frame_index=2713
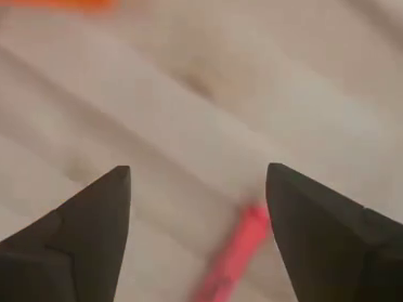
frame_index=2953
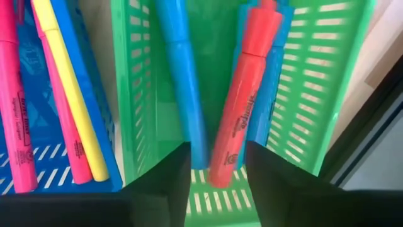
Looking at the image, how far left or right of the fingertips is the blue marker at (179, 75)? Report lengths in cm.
2.3 centimeters to the left
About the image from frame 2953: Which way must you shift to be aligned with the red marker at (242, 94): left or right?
right
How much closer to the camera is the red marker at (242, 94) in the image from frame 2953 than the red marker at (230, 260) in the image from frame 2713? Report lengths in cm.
10.5 centimeters
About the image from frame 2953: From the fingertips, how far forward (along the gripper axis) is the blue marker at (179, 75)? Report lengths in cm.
2.6 centimeters
